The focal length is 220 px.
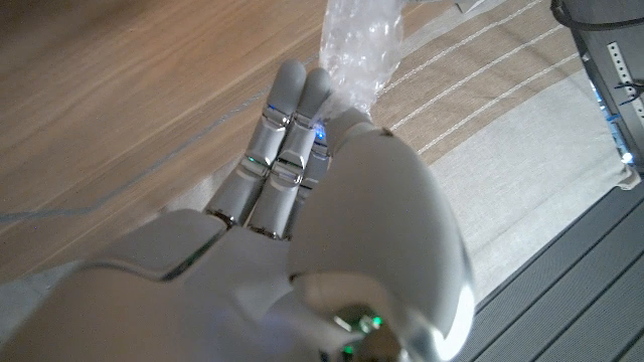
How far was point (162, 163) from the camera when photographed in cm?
40.7

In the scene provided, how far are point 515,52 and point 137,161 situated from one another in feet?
3.632

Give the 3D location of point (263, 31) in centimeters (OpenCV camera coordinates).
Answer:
(-7.7, -17.8, 27.4)

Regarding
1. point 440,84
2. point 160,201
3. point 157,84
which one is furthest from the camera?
point 440,84

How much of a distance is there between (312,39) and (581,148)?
1.041 metres

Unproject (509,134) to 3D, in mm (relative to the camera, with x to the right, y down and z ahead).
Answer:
(630, -174, 767)

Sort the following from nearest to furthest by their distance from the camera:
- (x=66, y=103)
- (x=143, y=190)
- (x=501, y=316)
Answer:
(x=66, y=103) < (x=143, y=190) < (x=501, y=316)

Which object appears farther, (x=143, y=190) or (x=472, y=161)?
(x=472, y=161)

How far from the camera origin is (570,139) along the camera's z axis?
797 mm

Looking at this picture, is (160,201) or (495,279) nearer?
(160,201)

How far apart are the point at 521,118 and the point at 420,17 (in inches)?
19.22

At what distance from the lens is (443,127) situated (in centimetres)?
73.4

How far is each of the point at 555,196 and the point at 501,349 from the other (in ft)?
3.172

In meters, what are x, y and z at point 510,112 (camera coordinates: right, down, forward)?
(0.634, -0.244, 0.767)

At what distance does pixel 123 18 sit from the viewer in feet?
0.548

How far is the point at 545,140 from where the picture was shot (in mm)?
785

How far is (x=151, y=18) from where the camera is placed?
18.0 centimetres

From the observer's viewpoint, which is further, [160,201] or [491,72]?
[491,72]

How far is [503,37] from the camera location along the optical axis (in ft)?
2.500

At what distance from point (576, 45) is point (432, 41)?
552mm

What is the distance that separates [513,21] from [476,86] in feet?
0.841

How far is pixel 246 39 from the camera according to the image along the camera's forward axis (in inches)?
10.47

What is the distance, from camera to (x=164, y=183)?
490mm
